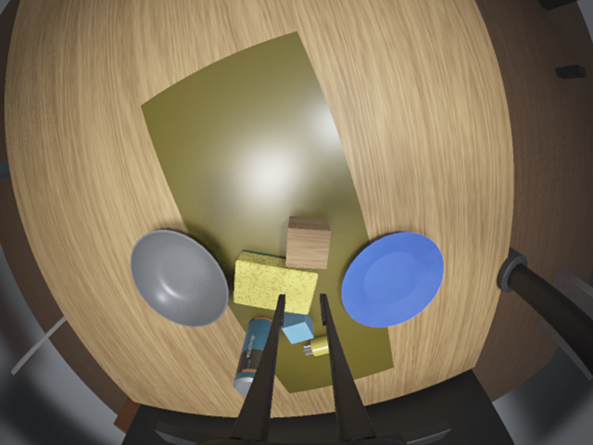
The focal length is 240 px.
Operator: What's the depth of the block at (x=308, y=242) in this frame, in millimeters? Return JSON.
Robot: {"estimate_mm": 274}
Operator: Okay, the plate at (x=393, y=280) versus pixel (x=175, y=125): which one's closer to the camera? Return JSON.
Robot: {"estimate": "pixel (x=175, y=125)"}
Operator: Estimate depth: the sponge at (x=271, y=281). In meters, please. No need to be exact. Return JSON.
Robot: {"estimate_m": 0.31}
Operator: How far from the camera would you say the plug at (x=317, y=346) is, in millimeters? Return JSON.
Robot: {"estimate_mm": 358}
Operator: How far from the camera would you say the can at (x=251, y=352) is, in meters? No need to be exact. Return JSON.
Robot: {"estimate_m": 0.29}
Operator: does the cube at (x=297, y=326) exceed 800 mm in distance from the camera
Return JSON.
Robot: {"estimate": false}
